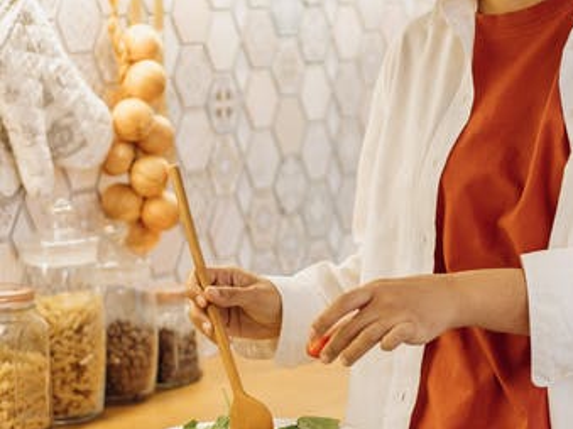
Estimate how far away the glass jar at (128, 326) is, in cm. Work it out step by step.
Endpoints: (117, 227), (124, 405)
Real size: about 22.1 cm
Apparent size = sqrt((124 - 117)^2 + (405 - 227)^2) = 178 px
Focal length: about 1770 px
Distance = focal length * real size / apparent size = 1770 * 22.1 / 178 = 219.8 cm
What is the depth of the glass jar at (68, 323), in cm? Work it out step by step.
Endpoints: (58, 203), (80, 423)
Real size: about 26.3 cm
Apparent size = sqrt((80 - 58)^2 + (423 - 203)^2) = 221 px
Distance = focal length * real size / apparent size = 1770 * 26.3 / 221 = 210.6 cm
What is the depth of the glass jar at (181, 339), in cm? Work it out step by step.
Endpoints: (177, 288), (179, 388)
Real size: about 12.8 cm
Apparent size = sqrt((179 - 177)^2 + (388 - 288)^2) = 100 px
Distance = focal length * real size / apparent size = 1770 * 12.8 / 100 = 226.6 cm
